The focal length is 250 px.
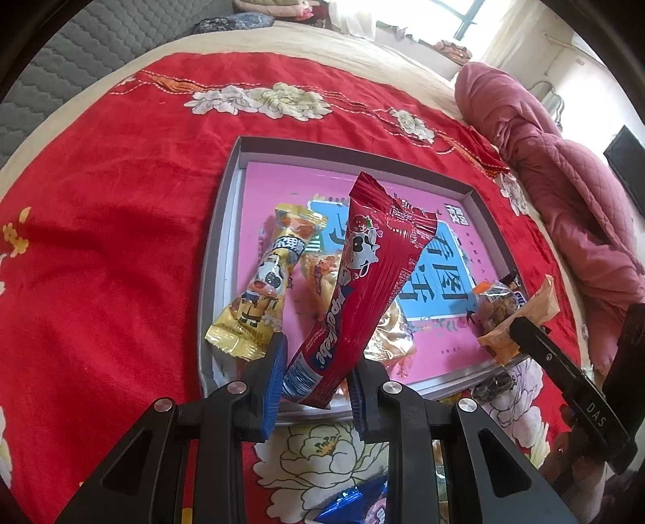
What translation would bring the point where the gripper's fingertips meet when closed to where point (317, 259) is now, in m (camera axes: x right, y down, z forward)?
(0.000, -0.045, 0.022)

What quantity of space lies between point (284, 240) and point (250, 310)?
2.00 inches

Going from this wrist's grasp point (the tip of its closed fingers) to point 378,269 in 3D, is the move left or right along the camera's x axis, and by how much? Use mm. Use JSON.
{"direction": "right", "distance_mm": 21}

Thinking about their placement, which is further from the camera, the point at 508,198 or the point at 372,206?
the point at 508,198

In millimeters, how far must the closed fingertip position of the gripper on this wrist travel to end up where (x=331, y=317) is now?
45

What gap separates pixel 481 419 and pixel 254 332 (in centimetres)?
10.7

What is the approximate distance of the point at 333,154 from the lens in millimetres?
229

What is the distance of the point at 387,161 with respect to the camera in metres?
0.242

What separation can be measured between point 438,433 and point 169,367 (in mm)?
141

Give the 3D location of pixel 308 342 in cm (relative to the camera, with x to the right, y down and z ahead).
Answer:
(-0.4, 2.7, 10.0)

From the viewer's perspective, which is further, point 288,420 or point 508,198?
point 508,198

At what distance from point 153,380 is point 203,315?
0.057 m

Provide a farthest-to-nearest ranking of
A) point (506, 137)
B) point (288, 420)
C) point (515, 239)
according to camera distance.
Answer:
1. point (506, 137)
2. point (515, 239)
3. point (288, 420)

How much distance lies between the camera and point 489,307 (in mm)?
182

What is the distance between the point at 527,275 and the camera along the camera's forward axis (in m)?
0.278

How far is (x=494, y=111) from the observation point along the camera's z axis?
445 mm

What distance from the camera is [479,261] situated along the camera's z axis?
0.247m

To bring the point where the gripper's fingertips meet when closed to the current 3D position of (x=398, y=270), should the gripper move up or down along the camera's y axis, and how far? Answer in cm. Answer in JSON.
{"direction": "up", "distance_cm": 3.7}

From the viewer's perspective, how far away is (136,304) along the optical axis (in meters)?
0.133

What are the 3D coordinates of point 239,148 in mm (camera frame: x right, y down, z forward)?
(-72, -119, 203)

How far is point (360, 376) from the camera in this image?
86 millimetres

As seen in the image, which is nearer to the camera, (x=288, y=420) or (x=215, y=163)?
(x=288, y=420)

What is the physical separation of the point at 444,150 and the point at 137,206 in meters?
0.452

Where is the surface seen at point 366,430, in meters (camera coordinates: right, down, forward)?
(0.015, 0.047, 0.065)

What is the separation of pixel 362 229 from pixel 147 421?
9.7 centimetres

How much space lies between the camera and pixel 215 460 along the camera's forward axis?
4.7cm

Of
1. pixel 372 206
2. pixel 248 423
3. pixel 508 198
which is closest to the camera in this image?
pixel 248 423
